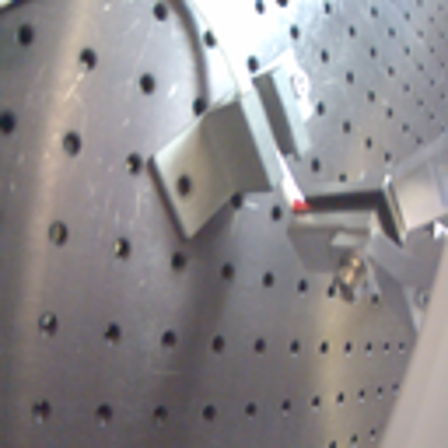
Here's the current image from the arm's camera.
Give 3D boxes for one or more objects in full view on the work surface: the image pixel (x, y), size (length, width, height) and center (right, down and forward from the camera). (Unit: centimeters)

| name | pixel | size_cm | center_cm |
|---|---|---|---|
| metal angle bracket | [232, 148] | [3.6, 2.9, 2.9] | [-0.3, -1.6, 14.1] |

